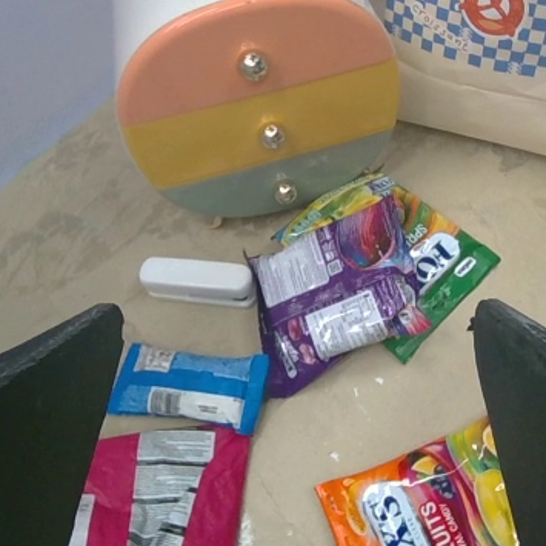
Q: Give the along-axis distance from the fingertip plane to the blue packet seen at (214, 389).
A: Looking down the gripper's axis, the fingertips are behind the blue packet seen at (214, 389) by 5.5 inches.
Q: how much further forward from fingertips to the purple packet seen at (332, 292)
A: In the gripper's forward direction, the gap from the tips to the purple packet seen at (332, 292) measures 8.3 inches.
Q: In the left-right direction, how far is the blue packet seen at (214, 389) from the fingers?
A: The off-center distance of the blue packet seen at (214, 389) from the gripper centerline is 3.3 inches left.
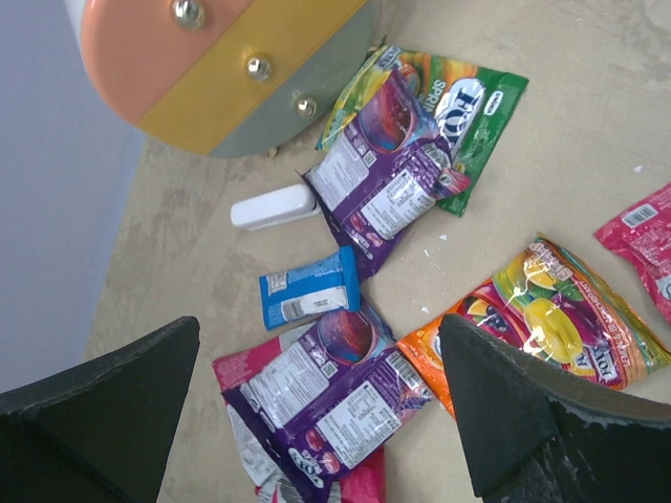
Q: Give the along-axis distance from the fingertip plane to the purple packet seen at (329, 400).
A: Looking down the gripper's axis, the fingertips are behind the purple packet seen at (329, 400) by 2.8 inches.
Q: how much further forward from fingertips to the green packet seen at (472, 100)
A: In the gripper's forward direction, the gap from the tips to the green packet seen at (472, 100) measures 10.9 inches.
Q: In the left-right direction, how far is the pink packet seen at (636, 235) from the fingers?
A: The off-center distance of the pink packet seen at (636, 235) from the gripper centerline is 9.5 inches right.
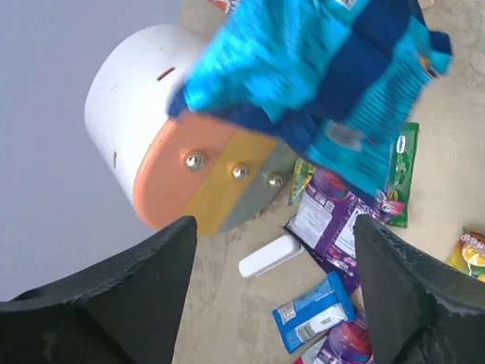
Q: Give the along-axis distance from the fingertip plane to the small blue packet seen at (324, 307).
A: Looking down the gripper's axis, the fingertips are behind the small blue packet seen at (324, 307) by 3.9 inches.
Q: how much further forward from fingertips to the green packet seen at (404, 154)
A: In the gripper's forward direction, the gap from the tips to the green packet seen at (404, 154) measures 9.9 inches.
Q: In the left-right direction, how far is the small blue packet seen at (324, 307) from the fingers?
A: The off-center distance of the small blue packet seen at (324, 307) from the gripper centerline is 1.9 inches right.
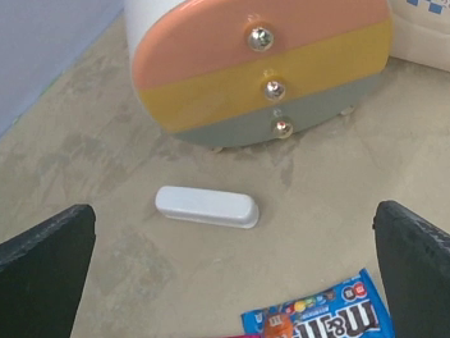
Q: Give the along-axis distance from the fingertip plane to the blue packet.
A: Looking down the gripper's axis, the fingertips are behind the blue packet by 3.5 inches.
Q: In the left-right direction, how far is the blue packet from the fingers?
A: The off-center distance of the blue packet from the gripper centerline is 2.0 inches right.
